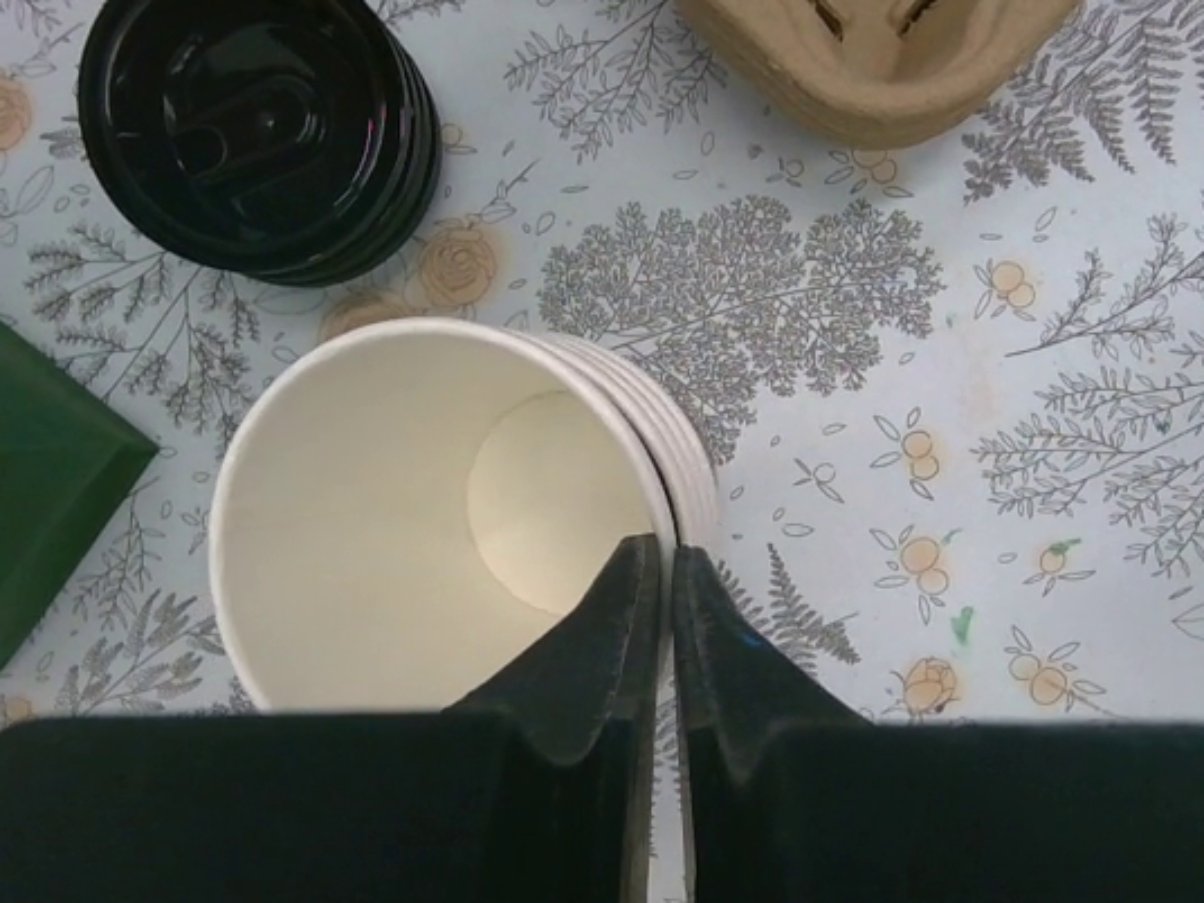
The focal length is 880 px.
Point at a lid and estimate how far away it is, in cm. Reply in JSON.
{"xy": [245, 117], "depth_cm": 26.0}
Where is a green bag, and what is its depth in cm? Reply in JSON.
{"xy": [59, 459], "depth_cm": 26.9}
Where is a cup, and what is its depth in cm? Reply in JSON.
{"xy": [430, 488], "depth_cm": 21.5}
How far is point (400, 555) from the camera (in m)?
0.205
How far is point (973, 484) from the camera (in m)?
0.289
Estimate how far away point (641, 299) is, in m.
0.294
